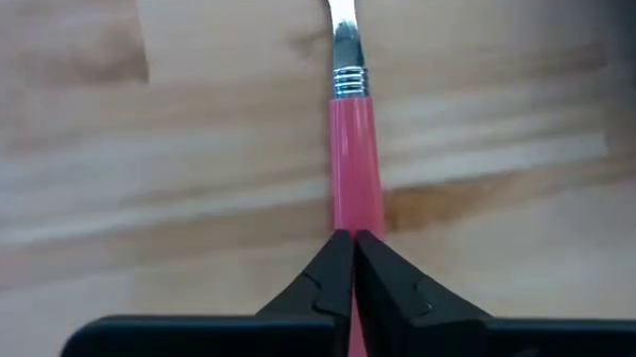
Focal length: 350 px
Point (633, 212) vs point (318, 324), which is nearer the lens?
point (318, 324)
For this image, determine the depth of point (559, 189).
118 millimeters
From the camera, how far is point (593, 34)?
113 millimeters
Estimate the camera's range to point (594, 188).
119 millimeters
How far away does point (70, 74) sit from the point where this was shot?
105 millimeters
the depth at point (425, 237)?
117 millimeters
